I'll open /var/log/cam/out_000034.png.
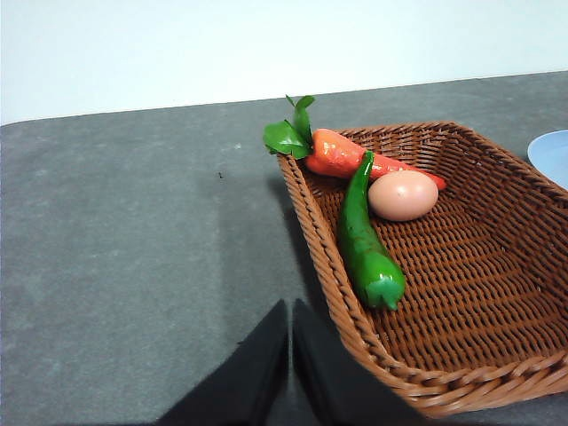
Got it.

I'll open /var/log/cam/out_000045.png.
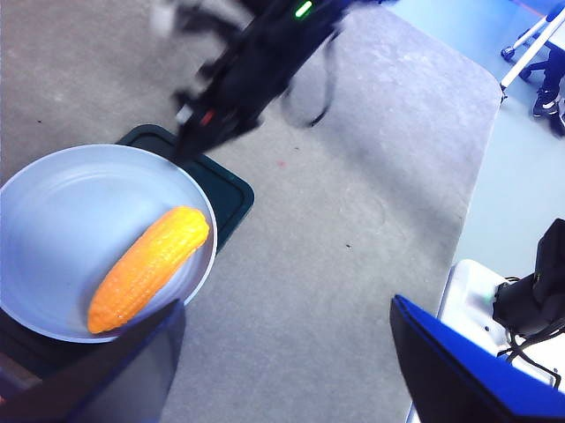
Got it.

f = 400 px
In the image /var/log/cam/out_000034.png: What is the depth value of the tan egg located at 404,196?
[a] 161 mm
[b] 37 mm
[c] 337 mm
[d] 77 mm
c
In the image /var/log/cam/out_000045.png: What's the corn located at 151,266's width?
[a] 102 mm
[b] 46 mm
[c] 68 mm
b
